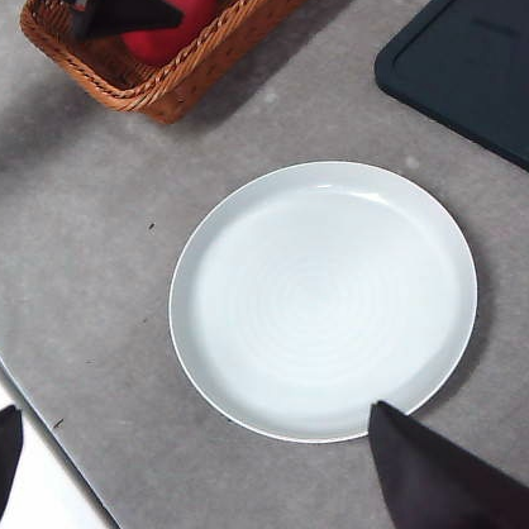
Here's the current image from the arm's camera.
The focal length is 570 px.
(1) Give the vertical distance between the gripper's pointing direction and the tomato in the hand-mounted camera view.
[A] 8.4 cm down
[B] 8.4 cm up
Solution: [B]
(2) Which side of the fingers is the plate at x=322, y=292 on, and how far over?
[A] 8.0 cm right
[B] 8.0 cm left
Solution: [A]
(3) How far off is the tomato from whoever took this picture?
[A] 23.6 cm
[B] 46.0 cm
Solution: [B]
(4) Is the plate beyond where the jaws end up after a 30 cm advance along their pointing direction?
[A] Yes
[B] No
Solution: [B]
(5) From the wrist camera view, is the tomato on the gripper's left side?
[A] Yes
[B] No
Solution: [A]
